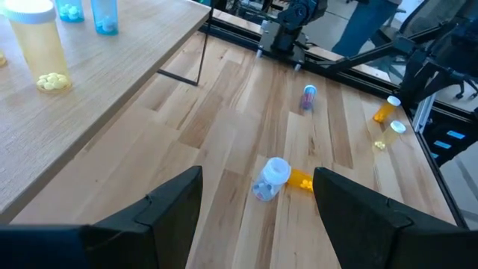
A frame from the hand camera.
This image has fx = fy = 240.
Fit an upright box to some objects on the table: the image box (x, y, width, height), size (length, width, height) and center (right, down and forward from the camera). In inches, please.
- clear pill bottle: [252, 157, 39, 44]; [1.3, 1.1, 2.4]; [1.7, 2.5, 12.9] in

